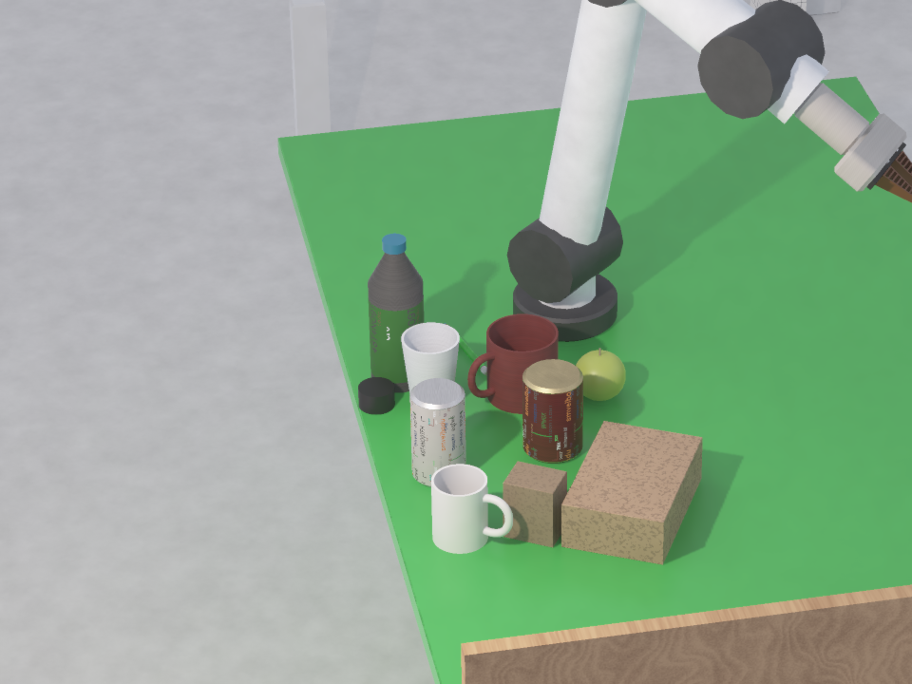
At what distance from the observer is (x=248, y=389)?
5.375 meters

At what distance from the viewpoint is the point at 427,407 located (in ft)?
12.751

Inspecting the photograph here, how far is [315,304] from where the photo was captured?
559.4cm

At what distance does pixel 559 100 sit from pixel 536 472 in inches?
96.08

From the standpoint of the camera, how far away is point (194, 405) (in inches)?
210.13

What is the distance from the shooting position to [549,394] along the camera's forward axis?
12.898 feet

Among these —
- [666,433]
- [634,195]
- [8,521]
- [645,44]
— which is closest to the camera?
[666,433]

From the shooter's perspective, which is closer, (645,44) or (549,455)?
(549,455)

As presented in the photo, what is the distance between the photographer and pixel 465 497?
379.4 cm

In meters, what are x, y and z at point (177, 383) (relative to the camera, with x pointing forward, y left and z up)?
(5.393, 0.463, -0.069)

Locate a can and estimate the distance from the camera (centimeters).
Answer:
[437,427], 389.8 centimeters

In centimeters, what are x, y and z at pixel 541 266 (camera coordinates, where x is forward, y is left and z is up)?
(418.1, -11.1, 9.7)

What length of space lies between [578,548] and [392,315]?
0.422 meters

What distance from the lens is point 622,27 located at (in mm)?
3956

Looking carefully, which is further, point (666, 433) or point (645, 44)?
point (645, 44)

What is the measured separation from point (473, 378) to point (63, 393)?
148.1 centimetres

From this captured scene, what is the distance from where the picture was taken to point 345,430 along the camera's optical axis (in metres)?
5.268

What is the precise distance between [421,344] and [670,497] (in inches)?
17.20
